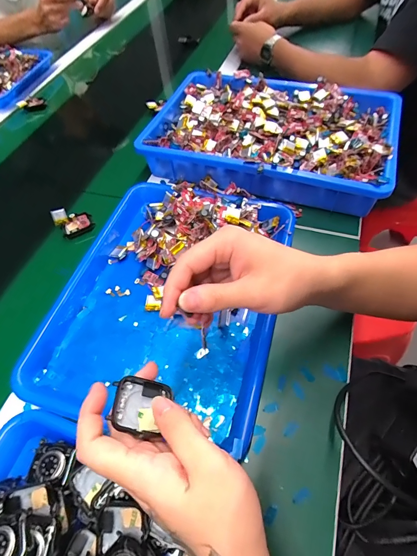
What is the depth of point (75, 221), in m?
0.473
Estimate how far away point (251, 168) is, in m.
0.502
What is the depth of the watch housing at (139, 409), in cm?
23.2
